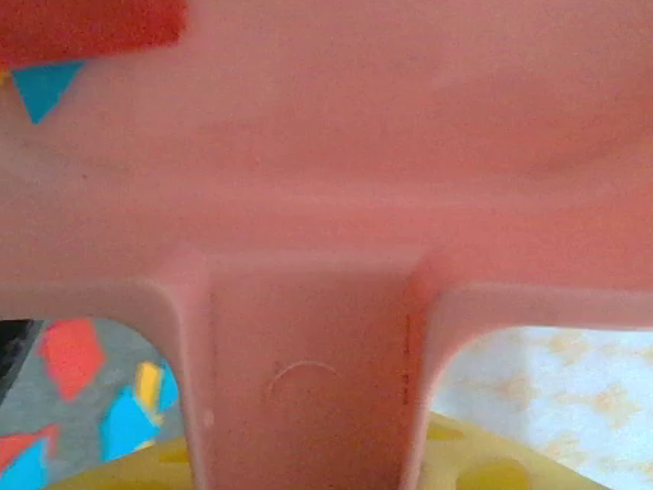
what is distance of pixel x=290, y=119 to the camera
8.4 cm
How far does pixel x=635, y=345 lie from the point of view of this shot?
81.0 cm
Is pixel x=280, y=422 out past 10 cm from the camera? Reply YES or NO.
NO
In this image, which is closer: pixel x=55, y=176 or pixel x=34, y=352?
pixel x=55, y=176
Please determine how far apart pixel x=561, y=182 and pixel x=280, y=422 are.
5.0 cm
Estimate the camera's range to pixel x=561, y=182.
8.3 cm
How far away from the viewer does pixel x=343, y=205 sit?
8.0 cm
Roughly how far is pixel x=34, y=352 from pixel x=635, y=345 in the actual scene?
73.0 cm
